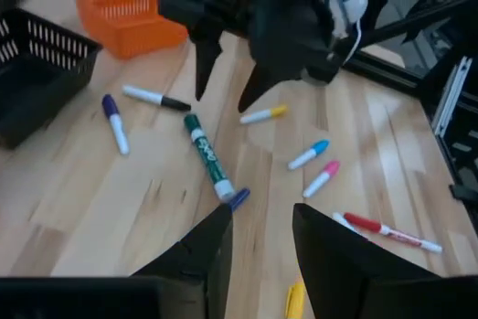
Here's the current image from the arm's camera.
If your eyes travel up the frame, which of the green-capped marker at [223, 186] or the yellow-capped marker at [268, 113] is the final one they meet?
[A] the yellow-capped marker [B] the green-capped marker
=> A
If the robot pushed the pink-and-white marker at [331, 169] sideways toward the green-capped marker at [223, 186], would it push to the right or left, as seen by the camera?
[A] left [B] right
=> A
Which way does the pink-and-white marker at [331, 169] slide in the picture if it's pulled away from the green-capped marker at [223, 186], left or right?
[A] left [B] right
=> B
